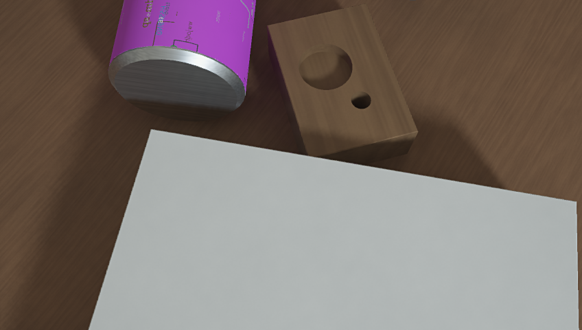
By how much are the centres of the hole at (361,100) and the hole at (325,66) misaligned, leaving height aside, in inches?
1
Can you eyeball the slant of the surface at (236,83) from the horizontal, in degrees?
78
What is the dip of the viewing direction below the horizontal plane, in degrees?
67
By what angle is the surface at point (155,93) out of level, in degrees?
90
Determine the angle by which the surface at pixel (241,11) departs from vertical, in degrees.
28
